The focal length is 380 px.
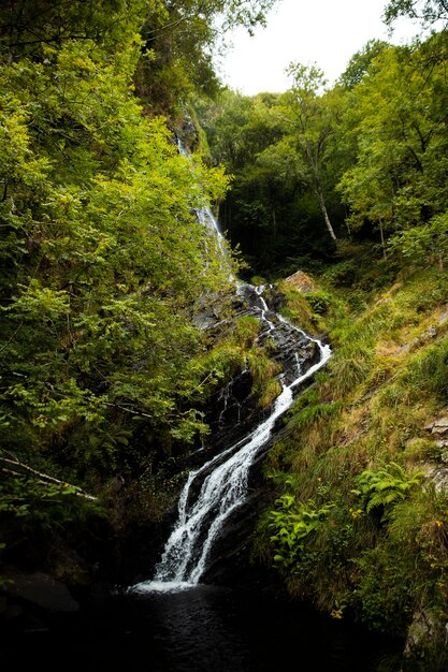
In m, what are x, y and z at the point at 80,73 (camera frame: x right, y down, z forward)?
(-2.03, -3.71, 5.36)

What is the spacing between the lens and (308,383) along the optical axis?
10.4m

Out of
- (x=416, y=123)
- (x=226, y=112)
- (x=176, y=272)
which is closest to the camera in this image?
(x=176, y=272)

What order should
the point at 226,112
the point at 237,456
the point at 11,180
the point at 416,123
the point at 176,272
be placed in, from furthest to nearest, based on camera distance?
the point at 226,112 → the point at 416,123 → the point at 237,456 → the point at 176,272 → the point at 11,180

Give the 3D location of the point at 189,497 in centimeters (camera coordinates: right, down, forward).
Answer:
(-77, 363, 852)

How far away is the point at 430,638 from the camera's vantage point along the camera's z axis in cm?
388

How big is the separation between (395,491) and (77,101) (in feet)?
21.9

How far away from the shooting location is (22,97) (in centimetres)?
459

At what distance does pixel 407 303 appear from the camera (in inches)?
435

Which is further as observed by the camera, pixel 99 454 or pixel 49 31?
pixel 99 454

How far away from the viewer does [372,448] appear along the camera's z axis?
643 centimetres

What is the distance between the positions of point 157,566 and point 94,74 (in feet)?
27.8

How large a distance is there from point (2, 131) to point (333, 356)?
8.86 meters

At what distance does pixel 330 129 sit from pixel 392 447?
21.0 meters

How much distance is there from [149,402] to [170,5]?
1364 centimetres

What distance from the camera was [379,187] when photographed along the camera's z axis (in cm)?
1420

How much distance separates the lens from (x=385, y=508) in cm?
530

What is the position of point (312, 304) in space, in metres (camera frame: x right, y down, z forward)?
(3.71, -1.33, 15.98)

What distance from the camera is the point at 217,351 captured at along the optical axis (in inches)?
457

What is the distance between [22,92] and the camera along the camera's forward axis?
451 cm

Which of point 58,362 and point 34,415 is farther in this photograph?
point 34,415

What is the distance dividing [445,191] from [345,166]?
15.0 meters

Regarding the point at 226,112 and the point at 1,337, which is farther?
the point at 226,112
